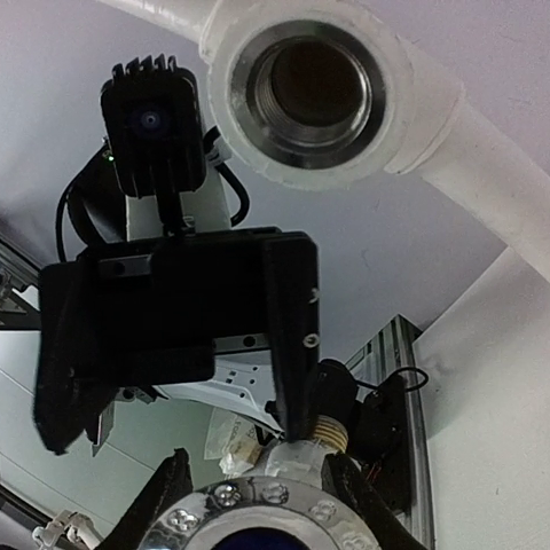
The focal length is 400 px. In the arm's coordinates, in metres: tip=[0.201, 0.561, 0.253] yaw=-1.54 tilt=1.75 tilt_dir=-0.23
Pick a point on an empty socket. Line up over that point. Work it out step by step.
Empty socket: pixel (315, 86)
Going straight down, the gripper lands: right of the image
Gap right in the image ≈ 0.081 m (measured in the arm's xy plane; from this camera angle, the point appears left of the landing spot)
Gap up in the image ≈ -0.012 m
Image right, in the arm's axes = (cos(yaw), sin(yaw)) = (cos(-1.54), sin(-1.54)) = (0.031, -1.000)
Image up, in the arm's axes = (-sin(yaw), cos(yaw)) = (1.000, 0.031)
Move = gap right × image right + gap up × image up = 0.081 × (0.031, -1.000) + (-0.012) × (1.000, 0.031) = (-0.009, -0.081) m
Target = tip + move = (0.201, 0.561) + (-0.009, -0.081) = (0.192, 0.480) m
Length of the move = √((-0.009)² + (-0.081)²) = 0.081 m
Lined up before the move (within 0.02 m)? 0.081 ≥ 0.02, so no
